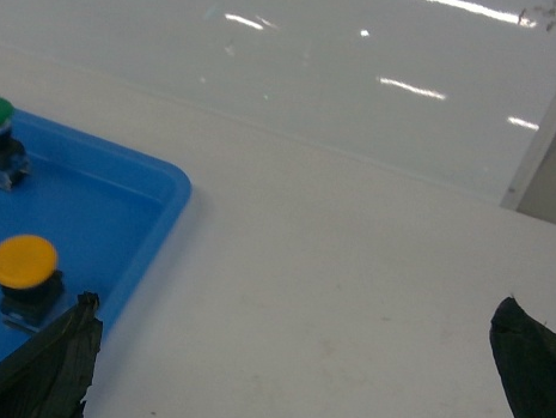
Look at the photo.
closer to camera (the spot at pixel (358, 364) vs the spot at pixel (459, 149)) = spot at pixel (358, 364)
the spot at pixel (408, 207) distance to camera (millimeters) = 518
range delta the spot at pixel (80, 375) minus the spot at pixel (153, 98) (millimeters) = -468
